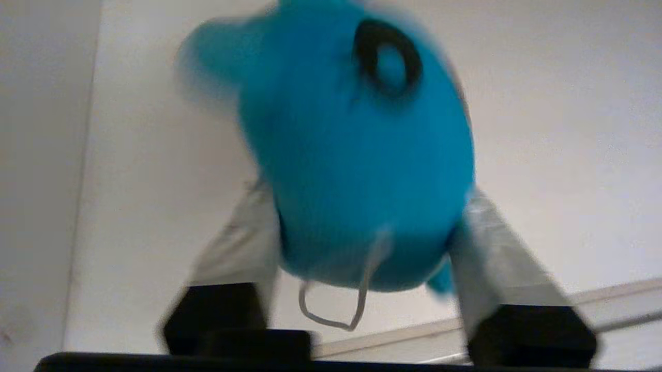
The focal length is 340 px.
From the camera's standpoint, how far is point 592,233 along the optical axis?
307 millimetres

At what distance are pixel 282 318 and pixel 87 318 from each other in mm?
127

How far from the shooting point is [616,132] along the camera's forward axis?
364mm

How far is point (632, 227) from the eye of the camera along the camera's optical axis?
31.7cm

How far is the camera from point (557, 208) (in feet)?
1.022

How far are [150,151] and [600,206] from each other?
41.1cm

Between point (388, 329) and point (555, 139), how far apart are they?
26.4 centimetres

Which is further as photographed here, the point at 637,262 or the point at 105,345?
the point at 637,262

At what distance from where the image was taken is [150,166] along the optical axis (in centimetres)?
26.8

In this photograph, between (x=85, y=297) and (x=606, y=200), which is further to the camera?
(x=606, y=200)

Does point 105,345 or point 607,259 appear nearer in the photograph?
point 105,345

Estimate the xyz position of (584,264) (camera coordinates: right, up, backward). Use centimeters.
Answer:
(22.2, -6.5, -29.3)

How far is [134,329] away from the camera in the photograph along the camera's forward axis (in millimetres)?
221

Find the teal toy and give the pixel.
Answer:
[357,155]

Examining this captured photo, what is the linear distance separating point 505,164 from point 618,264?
0.131m

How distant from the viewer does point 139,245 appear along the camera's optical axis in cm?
24.3

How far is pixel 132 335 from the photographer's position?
22.0cm

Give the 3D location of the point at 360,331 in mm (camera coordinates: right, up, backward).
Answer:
(21, -102, -242)
